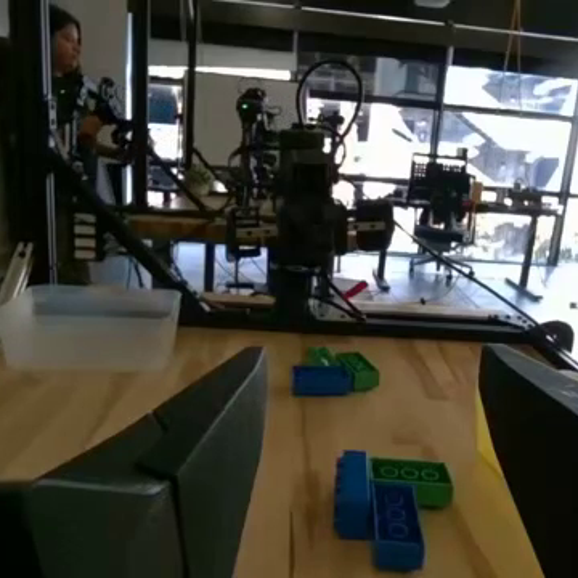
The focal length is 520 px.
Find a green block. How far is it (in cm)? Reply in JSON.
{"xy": [363, 371], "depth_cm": 59.8}
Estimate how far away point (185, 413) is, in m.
0.074
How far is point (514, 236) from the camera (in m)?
4.703
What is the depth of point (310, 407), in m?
0.550
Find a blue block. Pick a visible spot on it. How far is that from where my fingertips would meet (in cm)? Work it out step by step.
Where the fingertips would meet: pixel (388, 374), depth ~ 10.9 cm
Blue block: pixel (398, 546), depth ~ 33.0 cm
Forward = object depth - fingertip depth = 33.0 - 10.9 = 22.1 cm
Right of the fingertips ~ 2.9 cm
Down from the fingertips ~ 14.7 cm
Distance = sqrt(forward**2 + right**2 + down**2) = sqrt(22.1**2 + 2.9**2 + 14.7**2) = 26.7 cm
